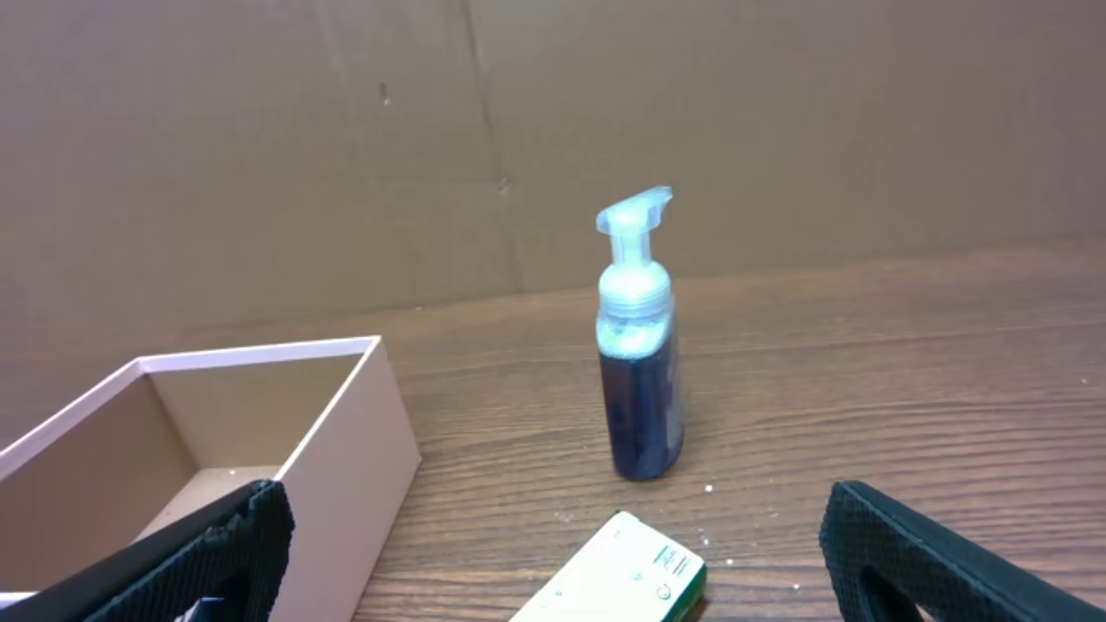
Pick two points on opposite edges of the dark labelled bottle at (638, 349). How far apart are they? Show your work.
Physical size ≈ 17.0 cm
Edge pixels: (630, 199), (645, 477)
Size in pixels = √((645 - 630)² + (477 - 199)²) = 278 px
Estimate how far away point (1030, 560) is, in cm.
26.8
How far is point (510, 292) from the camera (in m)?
0.653
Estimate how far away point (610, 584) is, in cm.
25.9
